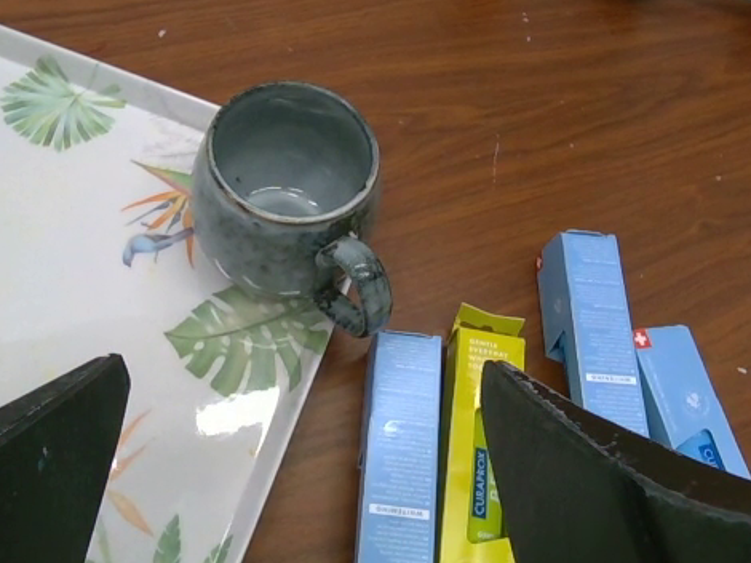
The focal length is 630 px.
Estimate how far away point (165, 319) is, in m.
0.332
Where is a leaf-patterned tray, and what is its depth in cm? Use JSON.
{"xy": [8, 242], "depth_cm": 33.9}
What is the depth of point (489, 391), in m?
0.140
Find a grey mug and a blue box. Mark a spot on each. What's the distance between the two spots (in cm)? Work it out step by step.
Grey mug: pixel (285, 178), depth ≈ 35.6 cm
Blue box: pixel (584, 298), depth ≈ 33.2 cm
Difference in the image plane ≈ 17.5 cm
Depth difference = 35.6 - 33.2 = 2.4 cm
Straight-line distance = √(difference in the image plane² + depth difference²) = √(17.5² + 2.4²) = 17.7 cm
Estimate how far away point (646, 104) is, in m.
0.451
